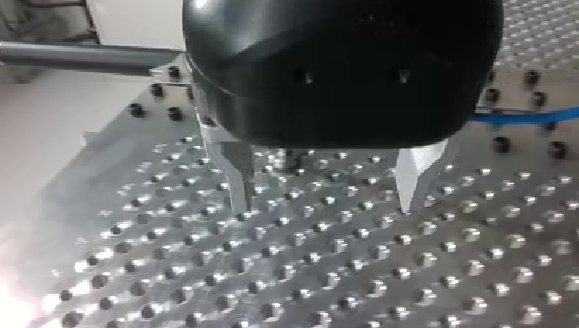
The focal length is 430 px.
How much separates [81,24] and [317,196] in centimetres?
220.0

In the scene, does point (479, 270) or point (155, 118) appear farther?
point (155, 118)

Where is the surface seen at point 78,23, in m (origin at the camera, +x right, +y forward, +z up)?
(-1.003, 2.063, 0.668)

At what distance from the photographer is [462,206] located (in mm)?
217

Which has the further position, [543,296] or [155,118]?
[155,118]

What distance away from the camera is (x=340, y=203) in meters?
0.224

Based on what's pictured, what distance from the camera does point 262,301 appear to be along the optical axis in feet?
0.588

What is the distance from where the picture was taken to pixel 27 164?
1.481 metres

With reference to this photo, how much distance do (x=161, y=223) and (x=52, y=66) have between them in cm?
36.1

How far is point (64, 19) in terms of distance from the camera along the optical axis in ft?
6.749

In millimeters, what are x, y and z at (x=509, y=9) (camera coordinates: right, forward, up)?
(219, 431, 155)

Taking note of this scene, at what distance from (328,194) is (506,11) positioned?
32.3 cm

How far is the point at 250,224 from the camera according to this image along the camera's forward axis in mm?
215

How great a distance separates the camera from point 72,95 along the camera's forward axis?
6.094 feet

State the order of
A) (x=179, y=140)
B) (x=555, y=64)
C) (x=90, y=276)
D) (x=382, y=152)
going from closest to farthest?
(x=90, y=276)
(x=382, y=152)
(x=179, y=140)
(x=555, y=64)

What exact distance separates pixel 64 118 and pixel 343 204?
5.733 ft

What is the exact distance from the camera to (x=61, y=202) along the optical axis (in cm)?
23.6
